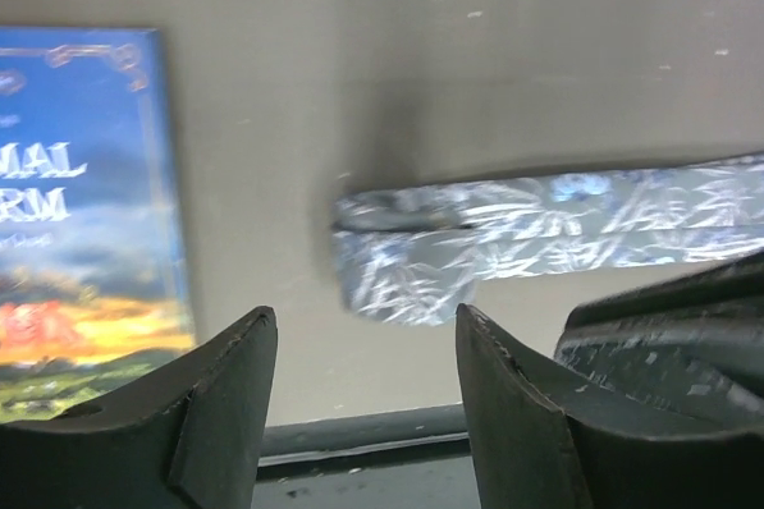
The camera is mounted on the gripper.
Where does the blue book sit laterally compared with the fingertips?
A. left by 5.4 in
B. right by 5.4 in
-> A. left by 5.4 in
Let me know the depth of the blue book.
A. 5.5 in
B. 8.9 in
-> B. 8.9 in
